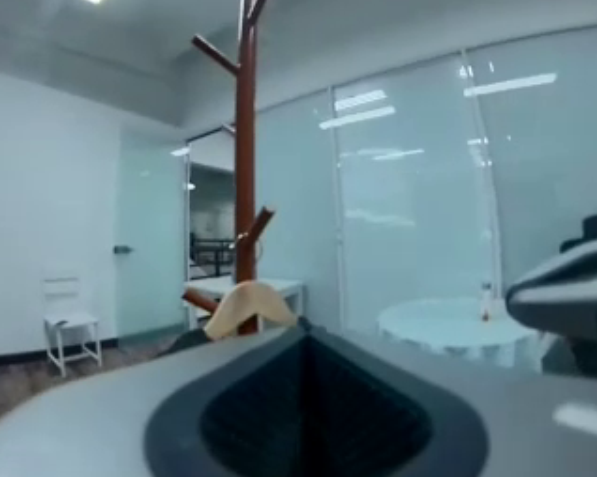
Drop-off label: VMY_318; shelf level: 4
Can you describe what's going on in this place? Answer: This is a bright indoor room with white walls and frosted glass panels, seen from just above a dark gripper. A brown wooden stand with angled pegs rises in front, with a light wooden hanger near its lower part. Behind it are a white chair by the wall and tables near the glass.
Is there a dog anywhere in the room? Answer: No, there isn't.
How far off is the coat rack at [246, 96] from whoever took this picture? Use cm. Round it. Return JSON. Answer: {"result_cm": 41}
How distant is the point at [168, 42] from the coat rack at [246, 96]? Use cm. Round it. Return JSON. Answer: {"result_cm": 339}
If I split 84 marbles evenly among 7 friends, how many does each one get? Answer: Each friend gets 12 marbles.
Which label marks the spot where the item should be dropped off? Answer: The item should go to the spot labelled VMY_318.
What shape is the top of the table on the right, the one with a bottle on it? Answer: Round.
Check if the point at [145, 123] is closer to camera than the point at [350, 314]. Return JSON. Answer: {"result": false}
how far away is the point at [156, 190] from the camera in this shot
Use cm. Round it. Return JSON. Answer: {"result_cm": 301}
